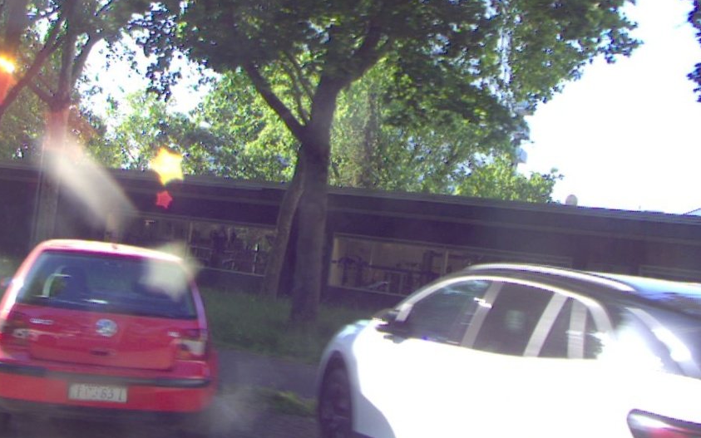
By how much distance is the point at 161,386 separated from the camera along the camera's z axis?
5408 mm

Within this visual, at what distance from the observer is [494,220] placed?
2352cm

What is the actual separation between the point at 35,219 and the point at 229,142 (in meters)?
32.7

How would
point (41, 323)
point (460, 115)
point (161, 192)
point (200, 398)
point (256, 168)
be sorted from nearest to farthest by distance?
point (41, 323), point (200, 398), point (460, 115), point (161, 192), point (256, 168)

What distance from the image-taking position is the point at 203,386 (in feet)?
18.3

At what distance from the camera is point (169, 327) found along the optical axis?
5547 mm

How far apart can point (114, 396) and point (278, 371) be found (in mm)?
4878

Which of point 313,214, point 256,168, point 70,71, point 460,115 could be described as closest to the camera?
point 460,115

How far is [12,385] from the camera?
203 inches

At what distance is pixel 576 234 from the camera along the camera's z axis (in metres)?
24.3

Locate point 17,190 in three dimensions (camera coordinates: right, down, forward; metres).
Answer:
(-13.95, -1.16, 33.18)

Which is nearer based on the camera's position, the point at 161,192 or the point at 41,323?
the point at 41,323

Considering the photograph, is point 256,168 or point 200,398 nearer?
point 200,398

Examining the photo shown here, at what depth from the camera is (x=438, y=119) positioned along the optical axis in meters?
14.6

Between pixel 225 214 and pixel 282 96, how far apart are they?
1592 centimetres

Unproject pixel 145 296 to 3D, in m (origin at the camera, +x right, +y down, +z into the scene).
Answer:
(-1.54, 0.56, 6.03)

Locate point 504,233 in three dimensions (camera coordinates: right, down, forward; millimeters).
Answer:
(4557, 433, 25426)

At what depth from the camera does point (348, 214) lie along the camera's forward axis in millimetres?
27340

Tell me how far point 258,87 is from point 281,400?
3.83m

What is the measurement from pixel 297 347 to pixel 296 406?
13.8 feet

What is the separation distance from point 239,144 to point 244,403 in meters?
54.1

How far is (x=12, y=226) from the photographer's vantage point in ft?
109

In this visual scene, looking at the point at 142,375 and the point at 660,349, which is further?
the point at 142,375
